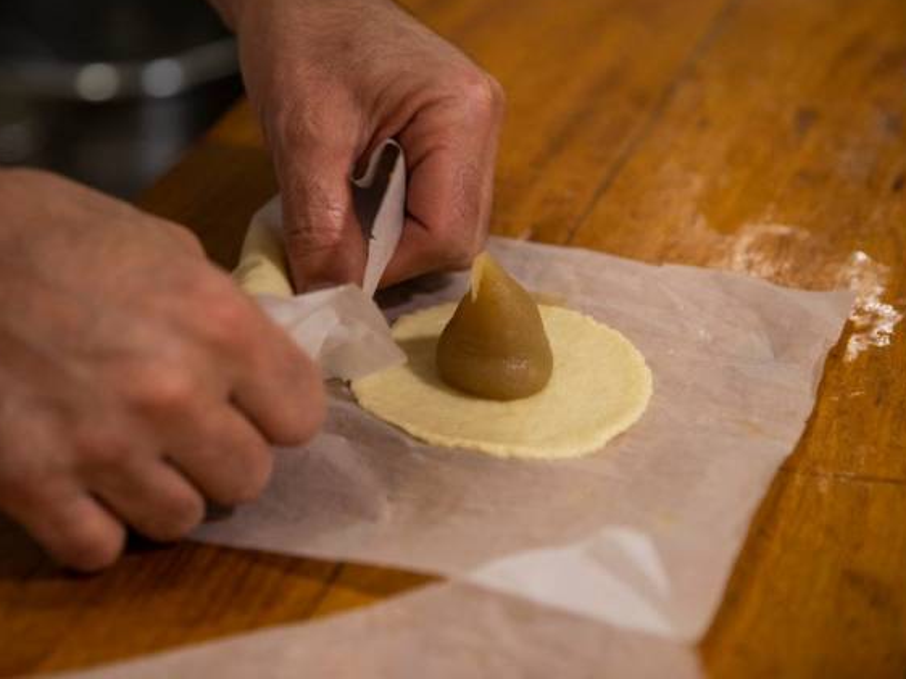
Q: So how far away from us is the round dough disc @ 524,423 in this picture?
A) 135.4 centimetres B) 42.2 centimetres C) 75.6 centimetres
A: C
